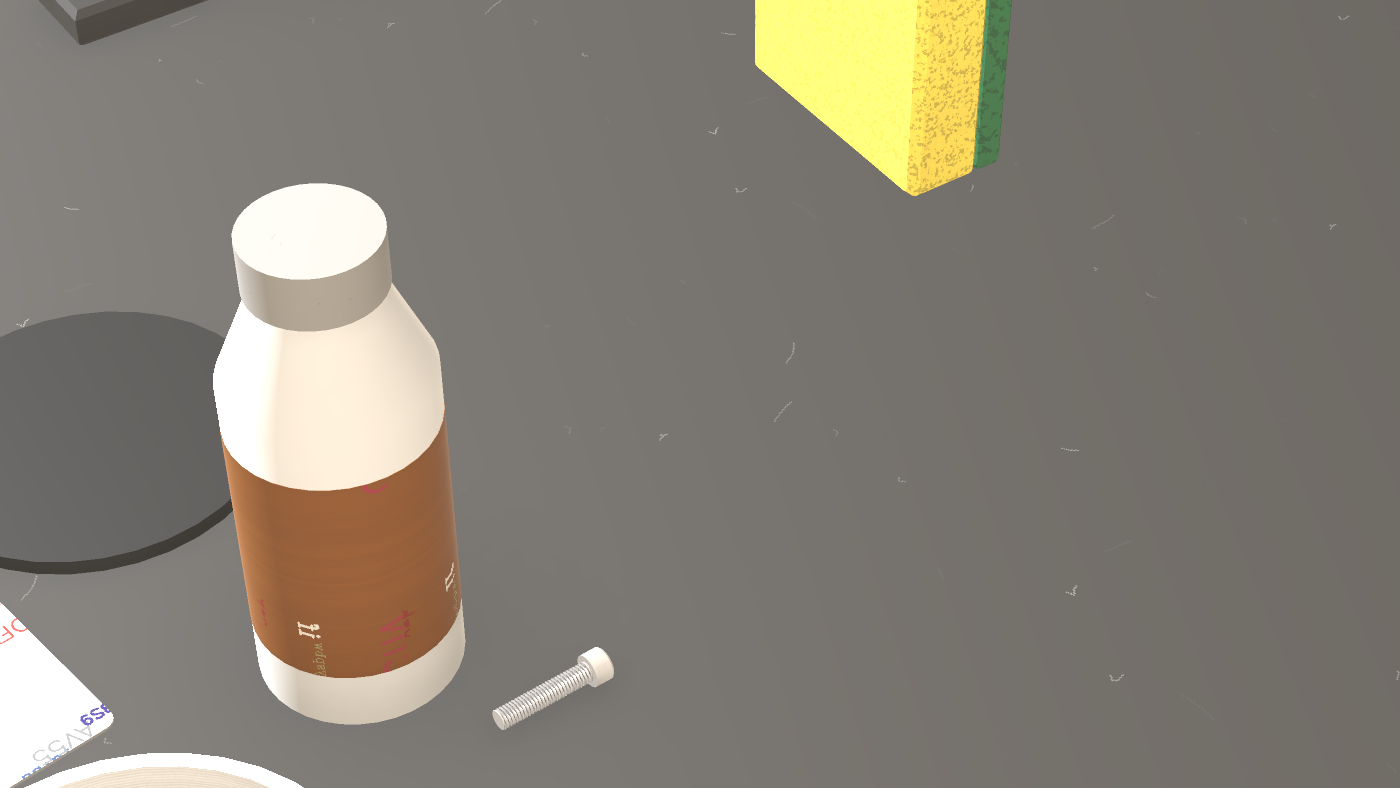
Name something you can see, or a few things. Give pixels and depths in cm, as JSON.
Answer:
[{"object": "bolt", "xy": [557, 687], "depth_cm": 59.1}]

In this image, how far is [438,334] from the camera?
0.688 metres

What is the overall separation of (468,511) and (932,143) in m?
0.145

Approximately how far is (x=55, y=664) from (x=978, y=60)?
24.1 cm

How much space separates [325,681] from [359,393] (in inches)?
3.11

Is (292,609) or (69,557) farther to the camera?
(69,557)

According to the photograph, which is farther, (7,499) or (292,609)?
(7,499)

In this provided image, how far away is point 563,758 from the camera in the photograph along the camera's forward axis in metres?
0.584

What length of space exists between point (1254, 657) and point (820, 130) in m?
0.216

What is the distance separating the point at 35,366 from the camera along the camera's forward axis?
673mm

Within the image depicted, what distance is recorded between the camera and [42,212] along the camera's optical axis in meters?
0.725

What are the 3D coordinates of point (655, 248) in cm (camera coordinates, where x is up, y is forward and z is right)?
(3.8, 71.3, -1.2)

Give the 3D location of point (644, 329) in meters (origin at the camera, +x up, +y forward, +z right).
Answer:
(0.016, 0.689, -0.014)

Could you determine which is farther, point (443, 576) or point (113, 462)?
point (113, 462)

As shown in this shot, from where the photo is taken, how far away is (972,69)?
572mm

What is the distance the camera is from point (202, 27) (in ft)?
2.590

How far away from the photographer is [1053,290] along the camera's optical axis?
0.700 m

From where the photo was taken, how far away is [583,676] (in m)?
0.594
